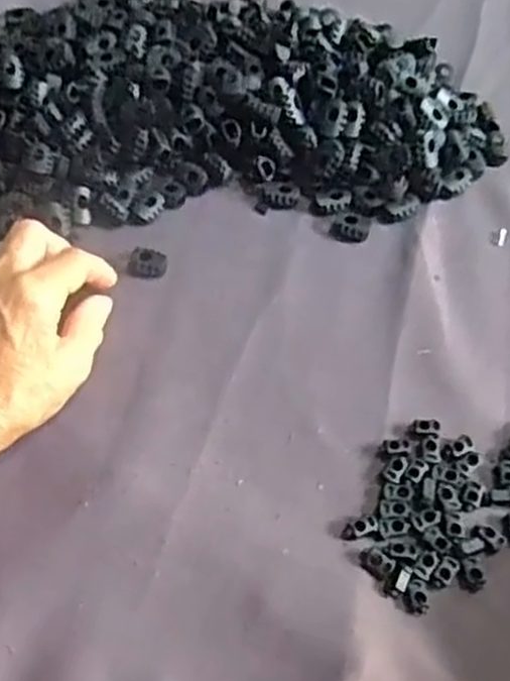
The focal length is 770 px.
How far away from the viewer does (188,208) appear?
0.491 meters

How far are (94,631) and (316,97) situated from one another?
34.6 cm

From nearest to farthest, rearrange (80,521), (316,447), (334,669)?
1. (334,669)
2. (80,521)
3. (316,447)

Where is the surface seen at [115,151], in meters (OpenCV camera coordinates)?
(-0.087, -0.115, 0.493)

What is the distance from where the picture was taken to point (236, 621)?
33.7 cm

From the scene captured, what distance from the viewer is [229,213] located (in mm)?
492

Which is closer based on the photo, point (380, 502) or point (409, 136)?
point (380, 502)

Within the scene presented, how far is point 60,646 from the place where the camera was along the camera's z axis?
1.072 feet

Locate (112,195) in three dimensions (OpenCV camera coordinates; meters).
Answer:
(-0.087, -0.087, 0.479)

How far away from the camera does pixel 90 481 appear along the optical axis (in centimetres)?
36.8

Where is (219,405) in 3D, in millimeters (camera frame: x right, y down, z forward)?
(-19, 34, 409)

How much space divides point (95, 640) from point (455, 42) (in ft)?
1.593

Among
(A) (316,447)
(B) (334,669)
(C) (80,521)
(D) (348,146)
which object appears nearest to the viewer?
(B) (334,669)

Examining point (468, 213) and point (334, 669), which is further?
point (468, 213)

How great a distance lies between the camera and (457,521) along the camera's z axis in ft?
1.235

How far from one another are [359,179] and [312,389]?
14.7 cm

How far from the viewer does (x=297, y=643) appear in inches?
12.94

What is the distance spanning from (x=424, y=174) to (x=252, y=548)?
26.3 centimetres

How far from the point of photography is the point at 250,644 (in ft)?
1.086

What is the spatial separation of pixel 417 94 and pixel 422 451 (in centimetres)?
24.0

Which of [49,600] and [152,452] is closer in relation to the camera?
[49,600]

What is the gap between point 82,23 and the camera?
1.808 ft

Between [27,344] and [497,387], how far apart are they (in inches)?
9.74
